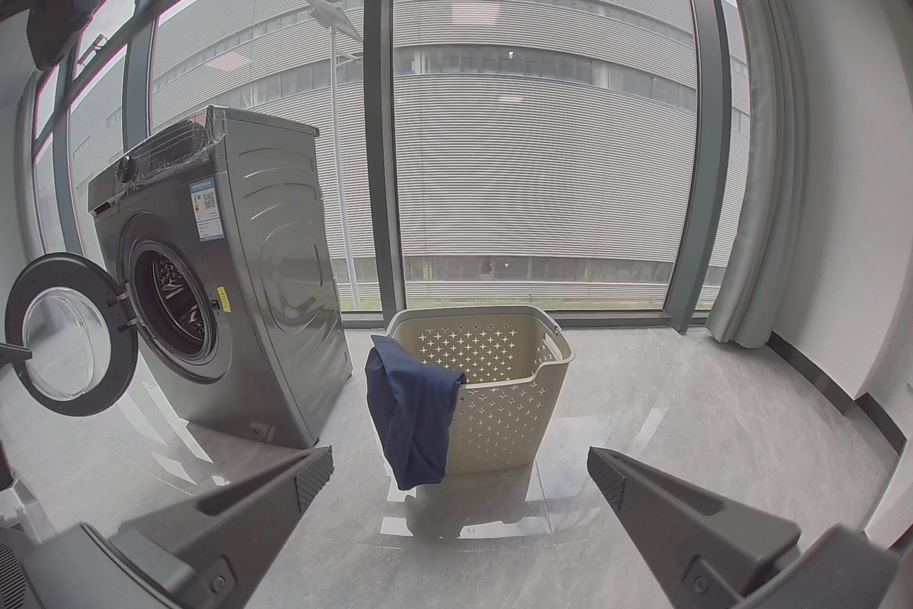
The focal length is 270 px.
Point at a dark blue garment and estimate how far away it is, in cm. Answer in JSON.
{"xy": [411, 413], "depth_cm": 43.8}
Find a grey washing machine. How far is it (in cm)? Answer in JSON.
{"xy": [230, 265], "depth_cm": 41.5}
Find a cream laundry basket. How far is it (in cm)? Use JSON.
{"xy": [516, 403], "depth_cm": 52.2}
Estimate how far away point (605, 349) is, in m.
1.117
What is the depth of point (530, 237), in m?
1.176
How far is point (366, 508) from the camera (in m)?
0.543
